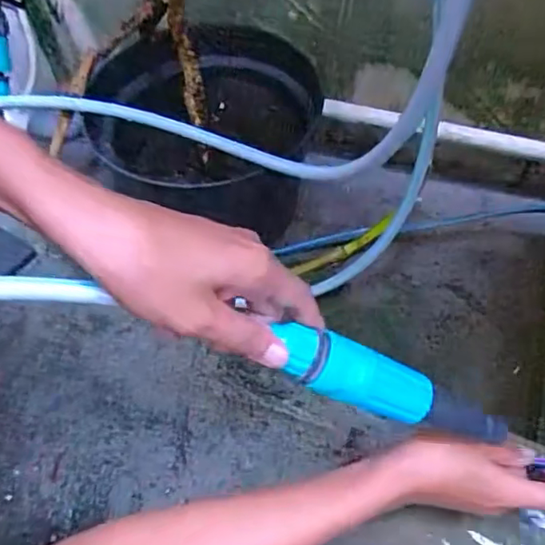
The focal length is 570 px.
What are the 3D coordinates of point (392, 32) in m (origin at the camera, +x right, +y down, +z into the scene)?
(0.127, -0.252, 0.593)

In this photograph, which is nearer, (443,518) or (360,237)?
(443,518)

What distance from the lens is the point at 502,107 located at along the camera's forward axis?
23.54 inches

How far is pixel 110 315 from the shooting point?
0.63 metres

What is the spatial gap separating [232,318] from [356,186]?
435mm

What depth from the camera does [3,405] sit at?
583mm

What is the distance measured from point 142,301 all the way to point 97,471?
1.085ft

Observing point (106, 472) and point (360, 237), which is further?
point (360, 237)

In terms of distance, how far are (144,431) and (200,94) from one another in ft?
1.15

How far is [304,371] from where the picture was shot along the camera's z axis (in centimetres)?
31.1

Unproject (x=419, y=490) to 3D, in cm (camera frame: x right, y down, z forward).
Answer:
(9.7, 14.3, 37.0)

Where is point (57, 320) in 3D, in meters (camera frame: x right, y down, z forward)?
(-0.223, 0.051, 0.627)

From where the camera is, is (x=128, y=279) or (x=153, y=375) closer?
(x=128, y=279)

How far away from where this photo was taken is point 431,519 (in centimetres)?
47.3

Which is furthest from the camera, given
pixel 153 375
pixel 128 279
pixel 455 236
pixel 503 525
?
pixel 455 236

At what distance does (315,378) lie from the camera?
1.023 ft

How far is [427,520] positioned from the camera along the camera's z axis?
1.552 feet

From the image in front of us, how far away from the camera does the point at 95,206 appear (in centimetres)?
25.9

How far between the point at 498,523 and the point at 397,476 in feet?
0.54

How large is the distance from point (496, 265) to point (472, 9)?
26.8 centimetres

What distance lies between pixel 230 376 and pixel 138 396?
0.298ft

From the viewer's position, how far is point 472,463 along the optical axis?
373mm

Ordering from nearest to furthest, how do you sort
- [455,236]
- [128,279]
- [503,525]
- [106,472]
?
1. [128,279]
2. [503,525]
3. [106,472]
4. [455,236]
